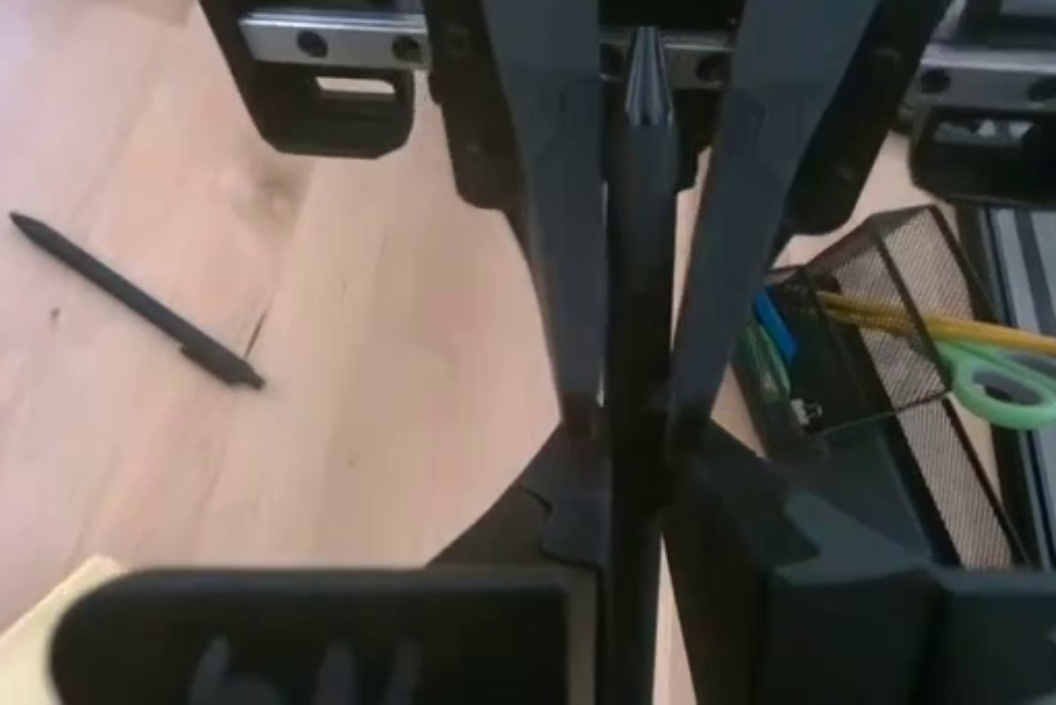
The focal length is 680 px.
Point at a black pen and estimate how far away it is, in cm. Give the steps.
Location: (207, 352)
Edge pixels: (10, 218), (258, 387)
Span in pixels = √((258 - 10)² + (387 - 218)²) = 300 px
Physical span ≈ 14.2 cm
Depth = focal length · physical span / span in pixels = 680 · 14.2 / 300 = 32.2 cm
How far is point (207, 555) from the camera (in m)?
0.299
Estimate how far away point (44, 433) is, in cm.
29.7
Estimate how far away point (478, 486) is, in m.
0.348
